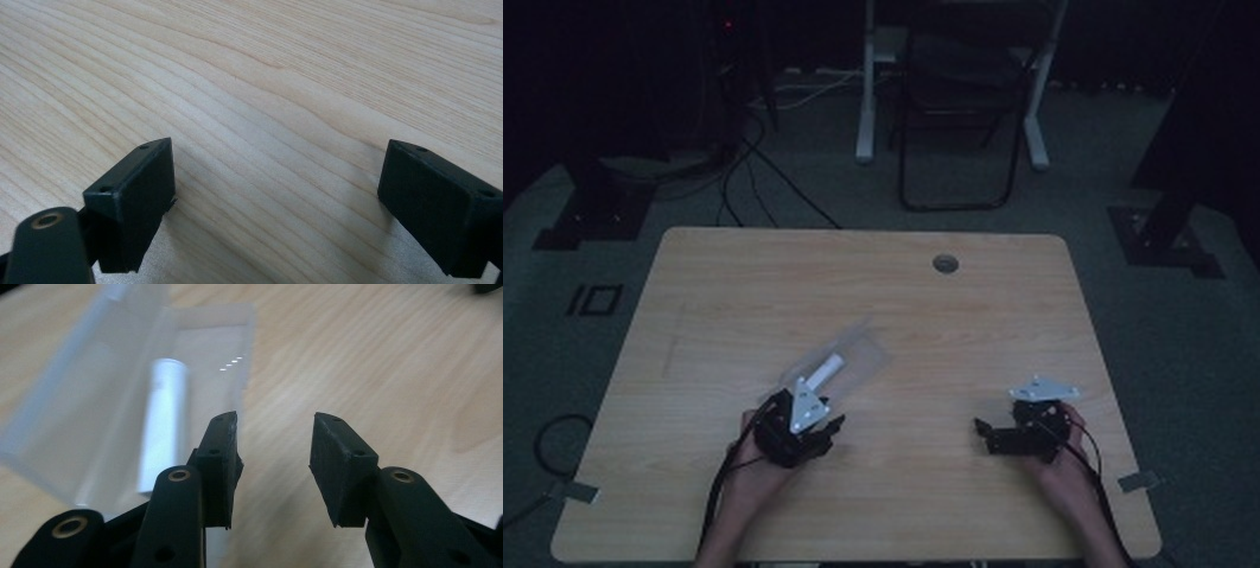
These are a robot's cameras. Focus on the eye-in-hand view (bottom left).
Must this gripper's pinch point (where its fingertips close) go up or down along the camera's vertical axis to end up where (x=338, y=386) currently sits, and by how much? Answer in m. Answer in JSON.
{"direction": "up", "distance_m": 0.034}

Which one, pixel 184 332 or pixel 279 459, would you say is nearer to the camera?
pixel 279 459

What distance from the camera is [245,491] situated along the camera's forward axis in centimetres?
14.3

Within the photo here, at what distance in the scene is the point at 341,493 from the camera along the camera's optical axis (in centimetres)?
7.8

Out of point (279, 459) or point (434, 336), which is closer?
point (279, 459)

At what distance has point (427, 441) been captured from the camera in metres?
0.144

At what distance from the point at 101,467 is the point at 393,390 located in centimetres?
19.4

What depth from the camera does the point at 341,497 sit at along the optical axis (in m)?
0.078

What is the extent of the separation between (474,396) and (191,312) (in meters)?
0.229

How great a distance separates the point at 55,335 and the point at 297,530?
290mm

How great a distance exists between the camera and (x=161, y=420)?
0.530ft

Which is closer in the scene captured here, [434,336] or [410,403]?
[410,403]

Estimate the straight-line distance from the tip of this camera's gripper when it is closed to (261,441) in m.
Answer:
0.045

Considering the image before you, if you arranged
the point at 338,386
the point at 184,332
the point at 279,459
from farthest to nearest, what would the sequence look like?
the point at 184,332 → the point at 338,386 → the point at 279,459

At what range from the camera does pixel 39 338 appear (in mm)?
255

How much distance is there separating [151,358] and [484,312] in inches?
10.21

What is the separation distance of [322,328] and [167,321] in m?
0.141

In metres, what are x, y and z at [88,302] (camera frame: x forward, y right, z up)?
(0.281, -0.180, 0.137)

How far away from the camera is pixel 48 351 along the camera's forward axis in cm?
24.2

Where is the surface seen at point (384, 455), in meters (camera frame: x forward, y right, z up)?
(0.143, 0.074, -0.017)

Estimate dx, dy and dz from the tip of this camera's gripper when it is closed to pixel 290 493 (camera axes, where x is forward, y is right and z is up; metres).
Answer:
(0.026, 0.012, -0.029)

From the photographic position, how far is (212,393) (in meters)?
0.185

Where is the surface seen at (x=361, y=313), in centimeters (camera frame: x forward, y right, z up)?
(20.9, 8.9, 9.3)

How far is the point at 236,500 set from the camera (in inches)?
5.57

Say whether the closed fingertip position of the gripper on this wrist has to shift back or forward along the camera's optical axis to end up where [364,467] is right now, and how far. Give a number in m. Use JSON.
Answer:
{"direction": "back", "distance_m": 0.040}

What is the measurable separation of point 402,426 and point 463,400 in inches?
1.65

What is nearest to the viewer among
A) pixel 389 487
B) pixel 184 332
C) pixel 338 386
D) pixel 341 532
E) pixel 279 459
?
pixel 389 487
